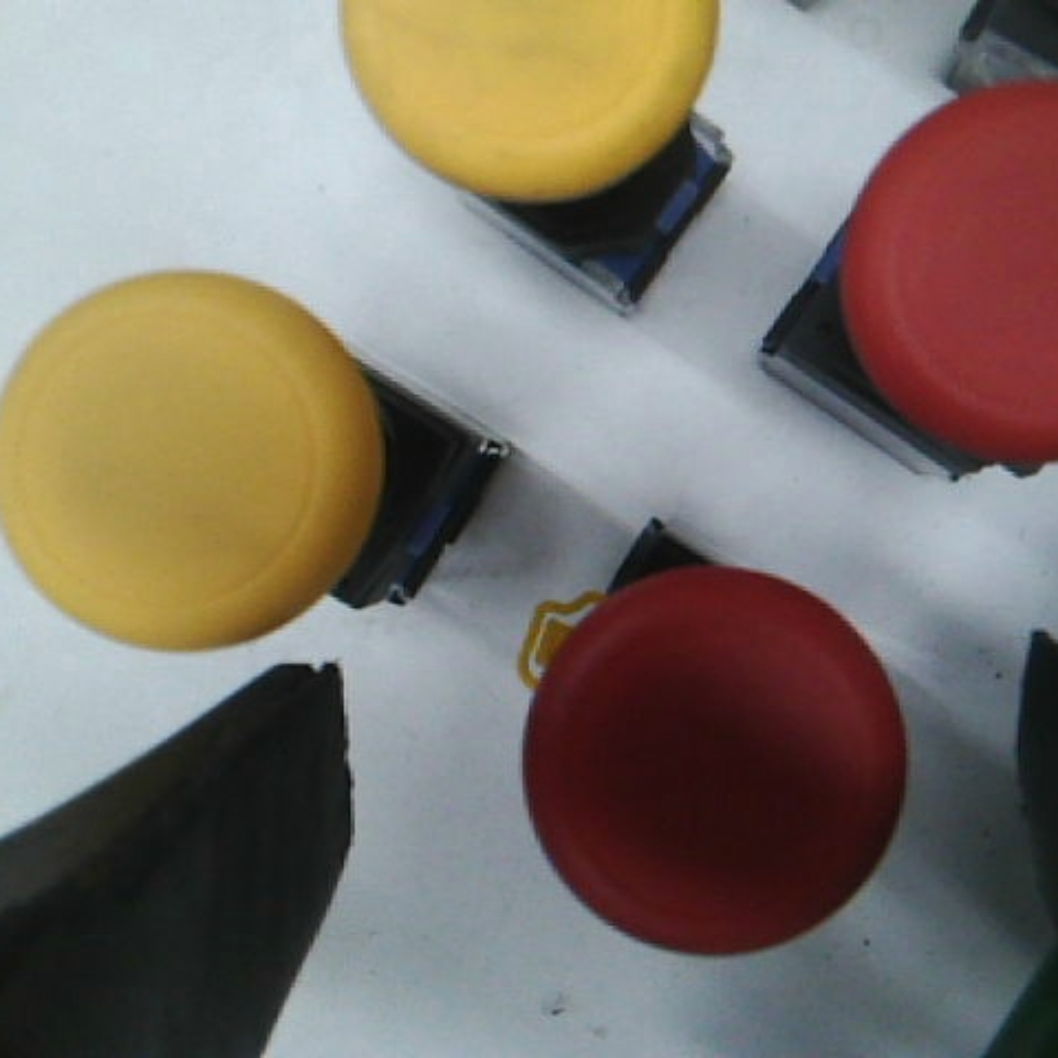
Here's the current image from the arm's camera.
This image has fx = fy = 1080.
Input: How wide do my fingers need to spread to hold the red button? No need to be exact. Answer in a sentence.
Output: A grasp on the red button requires a jaw opening of about 38 mm.
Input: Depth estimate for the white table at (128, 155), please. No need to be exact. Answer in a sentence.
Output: Measured from the camera, the white table is 182 mm away.
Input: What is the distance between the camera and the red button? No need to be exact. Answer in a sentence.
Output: From where the picture was taken, the red button is about 106 mm away.
